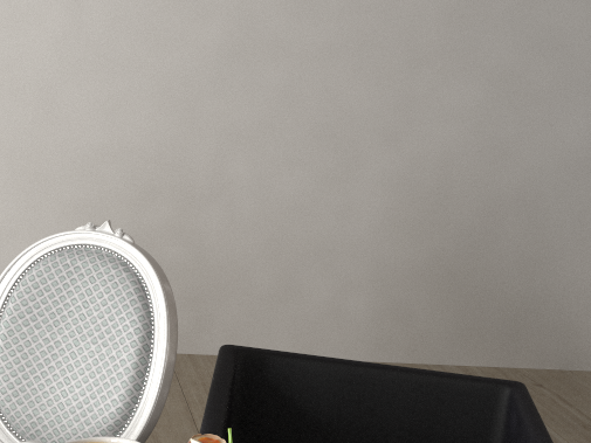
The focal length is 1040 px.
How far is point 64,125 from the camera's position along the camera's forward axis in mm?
3420

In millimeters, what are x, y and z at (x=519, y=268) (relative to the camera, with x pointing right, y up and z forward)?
(833, -171, 3948)

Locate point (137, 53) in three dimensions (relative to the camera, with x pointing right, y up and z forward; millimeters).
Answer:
(-529, 564, 3428)

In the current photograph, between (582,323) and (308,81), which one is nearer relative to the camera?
(308,81)

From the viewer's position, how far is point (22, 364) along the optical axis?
1.68 metres

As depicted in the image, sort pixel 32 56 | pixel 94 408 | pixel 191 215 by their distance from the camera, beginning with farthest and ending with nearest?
1. pixel 191 215
2. pixel 32 56
3. pixel 94 408

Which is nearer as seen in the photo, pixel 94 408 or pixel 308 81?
pixel 94 408

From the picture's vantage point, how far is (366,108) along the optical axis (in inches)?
144

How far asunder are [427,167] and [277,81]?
64 centimetres

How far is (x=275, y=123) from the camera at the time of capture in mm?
3598

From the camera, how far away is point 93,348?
1653mm

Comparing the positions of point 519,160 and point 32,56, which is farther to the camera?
point 519,160

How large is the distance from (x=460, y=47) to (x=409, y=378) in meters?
2.04

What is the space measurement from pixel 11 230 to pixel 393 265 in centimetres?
137

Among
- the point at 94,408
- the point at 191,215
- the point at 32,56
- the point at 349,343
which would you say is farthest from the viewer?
the point at 349,343

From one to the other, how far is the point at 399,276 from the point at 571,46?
105 centimetres

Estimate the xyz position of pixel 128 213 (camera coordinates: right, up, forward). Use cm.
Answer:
(-57, 3, 354)

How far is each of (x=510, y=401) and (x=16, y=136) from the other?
206 cm

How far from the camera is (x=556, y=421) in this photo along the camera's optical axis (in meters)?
3.51

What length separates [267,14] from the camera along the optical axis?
11.5 feet

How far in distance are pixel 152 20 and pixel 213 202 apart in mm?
663

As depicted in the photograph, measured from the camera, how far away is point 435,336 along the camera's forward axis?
154 inches

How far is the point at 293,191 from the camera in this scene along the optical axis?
367 cm
